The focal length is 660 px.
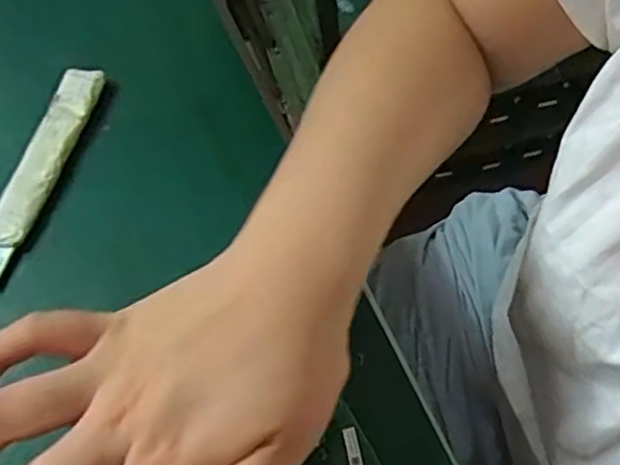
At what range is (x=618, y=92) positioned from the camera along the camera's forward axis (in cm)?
27.6

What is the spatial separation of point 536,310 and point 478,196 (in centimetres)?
27.9

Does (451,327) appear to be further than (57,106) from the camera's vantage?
Yes

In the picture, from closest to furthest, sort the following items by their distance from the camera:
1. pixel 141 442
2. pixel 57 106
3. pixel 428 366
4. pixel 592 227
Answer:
pixel 141 442 < pixel 592 227 < pixel 57 106 < pixel 428 366

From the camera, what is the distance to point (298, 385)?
0.233 metres

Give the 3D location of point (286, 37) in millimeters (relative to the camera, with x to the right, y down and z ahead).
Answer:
(-36, -310, 1054)

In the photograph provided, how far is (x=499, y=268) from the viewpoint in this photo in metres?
0.502

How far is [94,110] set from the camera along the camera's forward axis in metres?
0.385

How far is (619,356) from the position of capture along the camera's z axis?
27.3 cm

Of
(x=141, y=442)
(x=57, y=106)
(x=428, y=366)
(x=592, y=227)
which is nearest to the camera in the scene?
(x=141, y=442)

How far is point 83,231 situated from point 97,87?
0.278ft

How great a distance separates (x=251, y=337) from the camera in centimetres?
23.7

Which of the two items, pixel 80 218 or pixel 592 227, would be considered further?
pixel 80 218

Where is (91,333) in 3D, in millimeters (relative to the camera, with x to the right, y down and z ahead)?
(-82, 38, 262)

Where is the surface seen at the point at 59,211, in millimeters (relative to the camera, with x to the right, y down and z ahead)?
(-130, -11, 362)

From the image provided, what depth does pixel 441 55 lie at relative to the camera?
13.55 inches

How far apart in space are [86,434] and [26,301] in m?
0.126

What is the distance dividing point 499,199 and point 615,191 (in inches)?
11.95

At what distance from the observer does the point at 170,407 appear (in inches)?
9.05

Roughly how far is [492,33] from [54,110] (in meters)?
0.246

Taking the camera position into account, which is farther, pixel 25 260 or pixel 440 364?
pixel 440 364

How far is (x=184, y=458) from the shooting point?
8.85 inches

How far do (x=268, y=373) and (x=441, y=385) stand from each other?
305 millimetres
